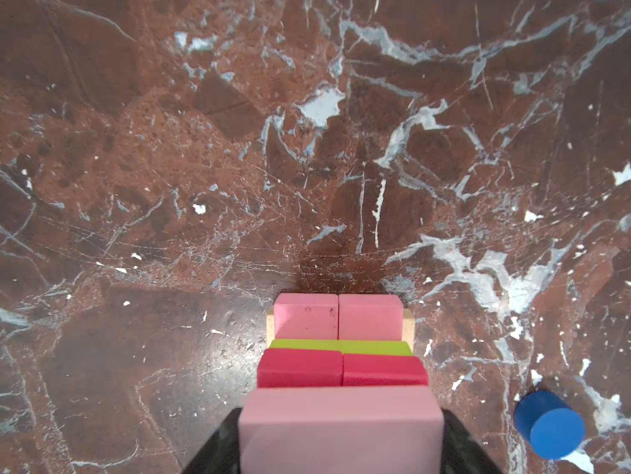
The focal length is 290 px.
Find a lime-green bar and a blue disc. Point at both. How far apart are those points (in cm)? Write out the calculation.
Lime-green bar: at (352, 347), depth ≈ 12.1 cm
Blue disc: at (557, 432), depth ≈ 15.6 cm
Offset across the image ≈ 12.5 cm
Depth offset = 15.6 - 12.1 = 3.5 cm
Total distance = √(offset across the image² + depth offset²) = √(12.5² + 3.5²) = 13.0 cm
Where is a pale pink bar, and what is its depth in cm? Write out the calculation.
Position in the image: (306, 313)
Opposite edges: (274, 315), (337, 316)
Apparent span = √((337 - 274)² + (316 - 315)²) = 63 px
Real span ≈ 2.8 cm
Distance from the camera = focal length × real span / apparent span = 290 × 2.8 / 63 = 12.9 cm
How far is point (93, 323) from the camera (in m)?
0.159
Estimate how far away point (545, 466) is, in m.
0.178
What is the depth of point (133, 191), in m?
0.147
